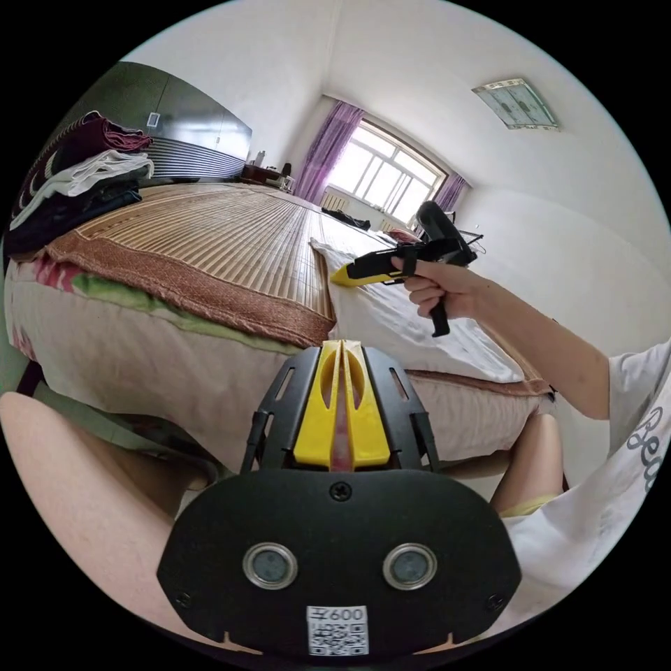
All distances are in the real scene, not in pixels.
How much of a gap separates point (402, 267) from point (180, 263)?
0.278 meters

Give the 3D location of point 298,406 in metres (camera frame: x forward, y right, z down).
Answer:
(0.081, -0.017, 0.027)

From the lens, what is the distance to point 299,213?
81.7cm

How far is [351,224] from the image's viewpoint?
1.411 metres

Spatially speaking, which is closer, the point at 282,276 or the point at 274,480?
the point at 274,480

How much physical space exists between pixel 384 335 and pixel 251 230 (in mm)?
369

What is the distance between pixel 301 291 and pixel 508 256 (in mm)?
3936

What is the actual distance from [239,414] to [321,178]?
4.700 metres

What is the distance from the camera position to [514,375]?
44.5cm

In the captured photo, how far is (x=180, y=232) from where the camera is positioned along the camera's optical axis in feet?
0.770

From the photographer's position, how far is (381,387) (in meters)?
0.090

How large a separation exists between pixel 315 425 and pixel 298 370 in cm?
3.4

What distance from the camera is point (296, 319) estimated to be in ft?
0.707

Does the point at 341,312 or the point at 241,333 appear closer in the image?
the point at 241,333

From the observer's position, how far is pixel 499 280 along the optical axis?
258.3 cm

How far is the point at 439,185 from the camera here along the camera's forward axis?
11.401 ft

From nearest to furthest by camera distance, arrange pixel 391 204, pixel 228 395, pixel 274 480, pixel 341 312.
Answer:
pixel 274 480 → pixel 228 395 → pixel 341 312 → pixel 391 204

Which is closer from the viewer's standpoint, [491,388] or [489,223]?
[491,388]

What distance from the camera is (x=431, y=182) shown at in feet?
11.614

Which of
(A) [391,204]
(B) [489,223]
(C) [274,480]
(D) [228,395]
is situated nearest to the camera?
(C) [274,480]

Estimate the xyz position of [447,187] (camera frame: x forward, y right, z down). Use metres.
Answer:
(3.416, 2.557, -3.653)

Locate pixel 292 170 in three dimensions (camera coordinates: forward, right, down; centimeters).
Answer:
(316.0, -97.2, -359.6)

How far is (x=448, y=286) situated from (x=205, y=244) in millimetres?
359
